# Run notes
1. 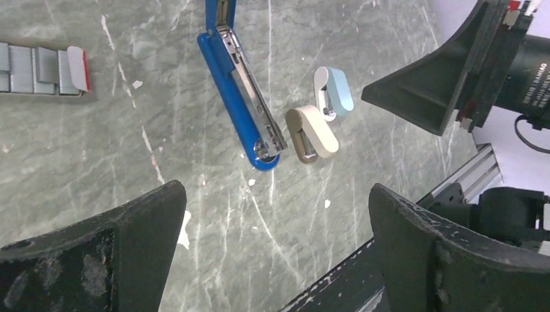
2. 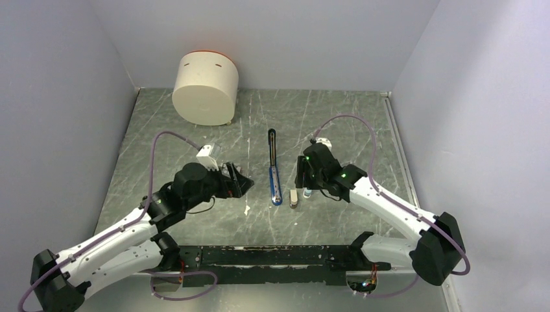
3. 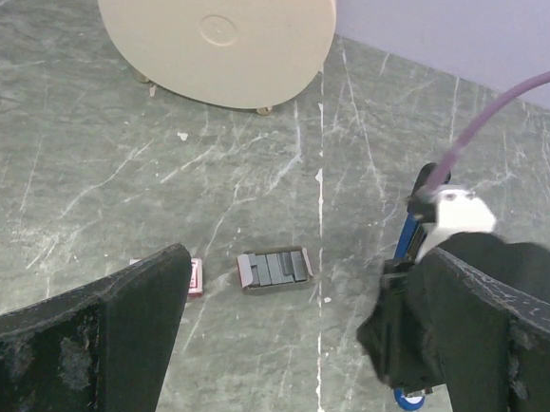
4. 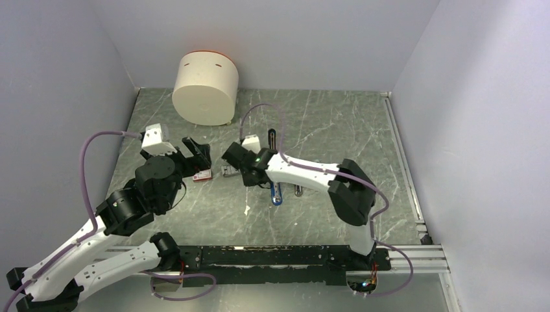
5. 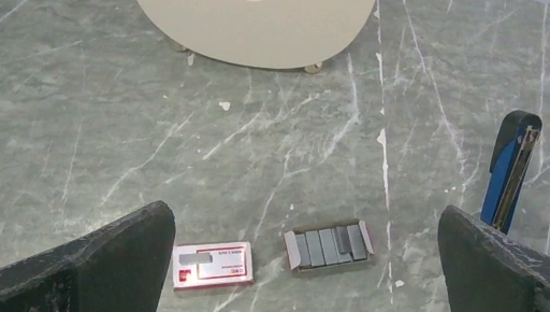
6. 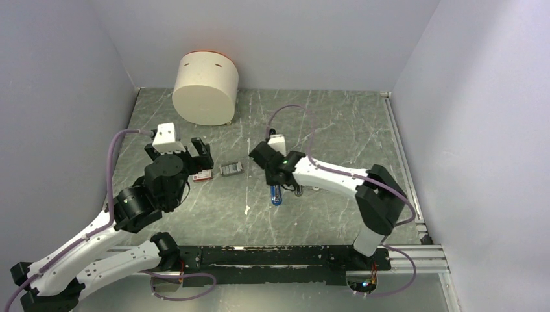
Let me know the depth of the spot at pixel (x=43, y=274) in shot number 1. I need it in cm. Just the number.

6.5

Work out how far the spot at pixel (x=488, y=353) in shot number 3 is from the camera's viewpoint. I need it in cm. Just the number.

8.7

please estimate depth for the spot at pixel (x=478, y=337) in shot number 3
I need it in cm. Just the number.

9.3

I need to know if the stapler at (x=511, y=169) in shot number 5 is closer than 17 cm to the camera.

No.

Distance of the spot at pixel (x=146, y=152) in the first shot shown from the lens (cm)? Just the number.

28.6

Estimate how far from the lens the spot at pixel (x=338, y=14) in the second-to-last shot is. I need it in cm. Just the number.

43.8

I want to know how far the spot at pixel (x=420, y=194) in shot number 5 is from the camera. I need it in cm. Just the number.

48.9

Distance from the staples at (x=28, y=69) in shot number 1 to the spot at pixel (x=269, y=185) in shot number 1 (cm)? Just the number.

22.8

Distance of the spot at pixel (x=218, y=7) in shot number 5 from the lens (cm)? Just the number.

45.4

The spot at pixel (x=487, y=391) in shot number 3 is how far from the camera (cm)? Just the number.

8.7

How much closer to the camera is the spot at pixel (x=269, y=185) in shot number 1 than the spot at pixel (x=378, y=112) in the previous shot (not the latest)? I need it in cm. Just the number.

18.5

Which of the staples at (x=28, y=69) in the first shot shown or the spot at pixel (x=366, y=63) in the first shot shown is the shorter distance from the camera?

staples at (x=28, y=69) in the first shot shown

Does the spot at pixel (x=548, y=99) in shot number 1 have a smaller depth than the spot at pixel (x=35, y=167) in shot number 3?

Yes.

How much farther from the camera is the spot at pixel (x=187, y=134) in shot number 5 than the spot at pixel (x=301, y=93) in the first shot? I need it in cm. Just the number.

9.8

